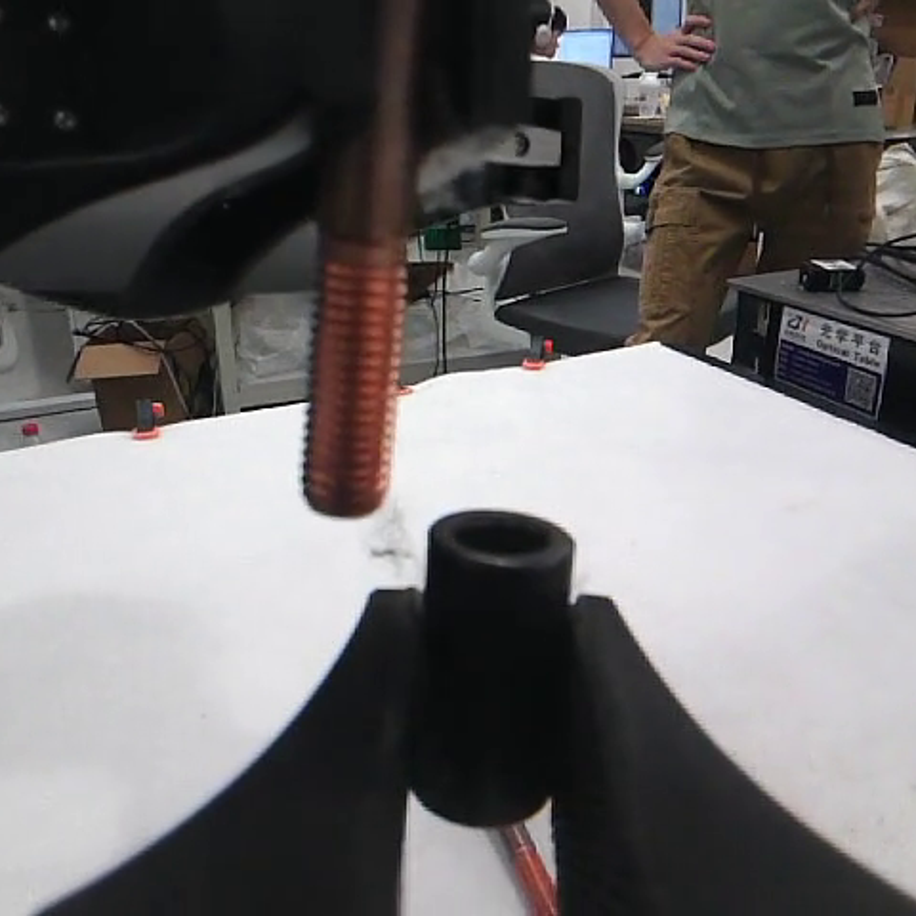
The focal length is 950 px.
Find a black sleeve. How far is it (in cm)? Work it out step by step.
Location: (497, 657)
Endpoints: (482, 827), (508, 511)
Apparent size = √((508 - 482)² + (827 - 511)²) = 317 px
Real size ≈ 3.8 cm
Distance from the camera = focal length × real size / apparent size = 950 × 3.8 / 317 = 11.4 cm
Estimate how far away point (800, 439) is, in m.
0.72
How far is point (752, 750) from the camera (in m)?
0.39
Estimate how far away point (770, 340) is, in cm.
93.6
